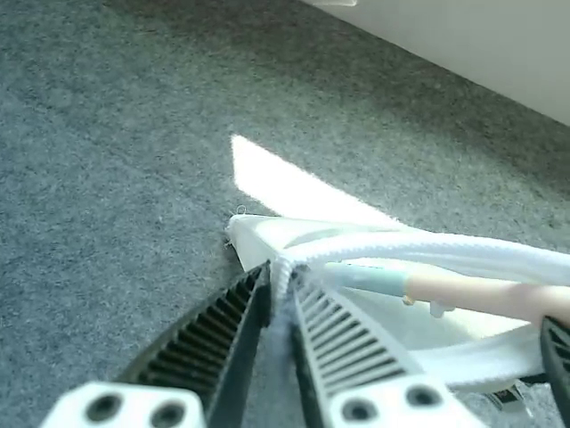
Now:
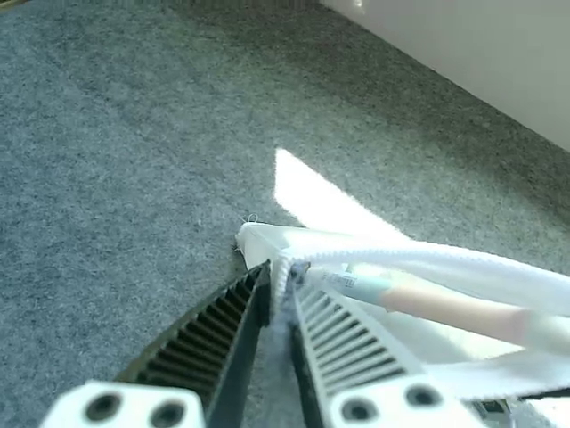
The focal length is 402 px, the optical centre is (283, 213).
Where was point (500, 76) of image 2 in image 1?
[445, 35]
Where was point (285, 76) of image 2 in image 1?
[232, 61]
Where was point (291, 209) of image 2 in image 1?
[253, 193]
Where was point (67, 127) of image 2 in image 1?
[11, 140]
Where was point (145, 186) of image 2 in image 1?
[100, 190]
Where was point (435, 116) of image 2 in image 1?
[386, 83]
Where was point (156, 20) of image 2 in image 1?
[91, 20]
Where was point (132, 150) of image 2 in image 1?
[82, 155]
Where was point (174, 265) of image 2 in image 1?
[140, 265]
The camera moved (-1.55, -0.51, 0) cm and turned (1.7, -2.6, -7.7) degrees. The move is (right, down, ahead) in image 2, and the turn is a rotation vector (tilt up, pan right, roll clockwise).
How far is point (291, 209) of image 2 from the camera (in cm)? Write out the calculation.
Same point in image 1: (253, 193)
Lens distortion: small
With the camera's turn undone = (253, 193) rotated by (-1.7, 2.6, 7.7) degrees = (273, 202)
Shift in x = 273 - 291 = -18 px
Pixels from centre = 273 - 283 = -10 px
Depth = (focal length * move right - pixels from centre * move ahead) / shift = (402 * (-1.55) - (-10) * 0) / (-18) = (-623.1 - 0) / (-18) = -623.1 / (-18) = 34.6 cm
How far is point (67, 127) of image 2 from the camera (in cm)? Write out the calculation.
Same point in image 1: (11, 140)
Lens distortion: small
With the camera's turn undone = (11, 140) rotated by (-1.7, 2.6, 7.7) degrees = (49, 121)
Shift in x = 49 - 67 = -18 px
Pixels from centre = 49 - 283 = -234 px
Depth = (focal length * move right - pixels from centre * move ahead) / shift = (402 * (-1.55) - (-234) * 0) / (-18) = (-623.1 - 0) / (-18) = -623.1 / (-18) = 34.6 cm
